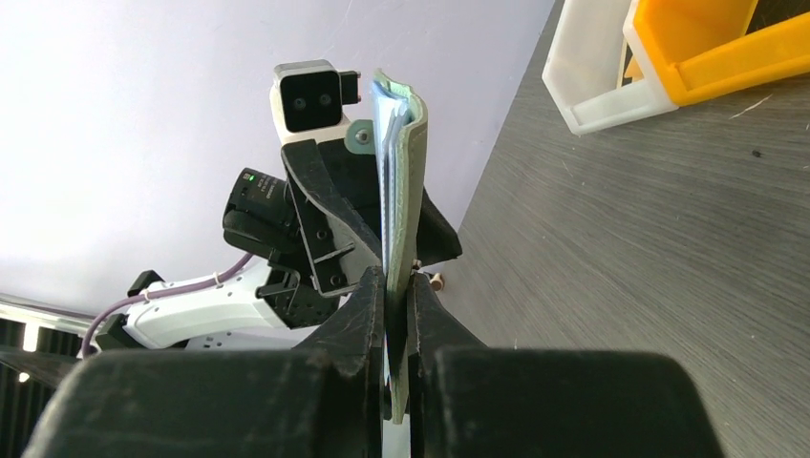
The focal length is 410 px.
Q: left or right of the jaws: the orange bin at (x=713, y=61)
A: right
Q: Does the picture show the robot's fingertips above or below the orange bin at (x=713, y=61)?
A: below
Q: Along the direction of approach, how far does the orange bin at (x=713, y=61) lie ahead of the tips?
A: roughly 15.4 cm
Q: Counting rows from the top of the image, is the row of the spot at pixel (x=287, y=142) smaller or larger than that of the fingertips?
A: smaller
